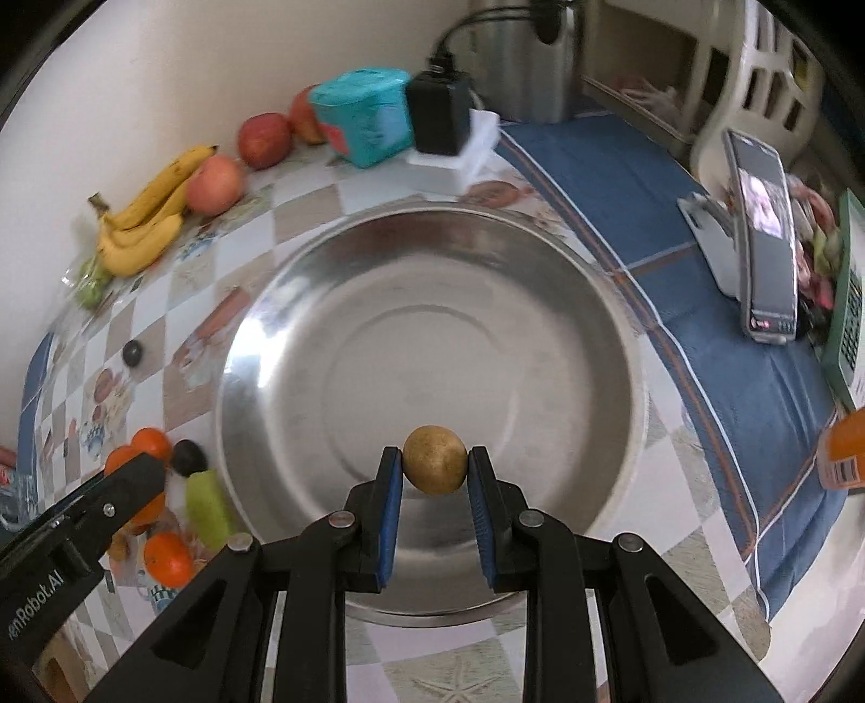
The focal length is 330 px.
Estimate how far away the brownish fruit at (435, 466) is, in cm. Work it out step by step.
Physical size ~ 2.6 cm
Opposite edges: (435, 425), (435, 495)
Size in the image = 495 - 425 = 70 px
Depth = focal length * physical size / size in the image = 330 * 2.6 / 70 = 12.3 cm
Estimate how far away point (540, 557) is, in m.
0.06
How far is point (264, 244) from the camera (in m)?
0.25
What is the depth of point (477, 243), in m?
0.20
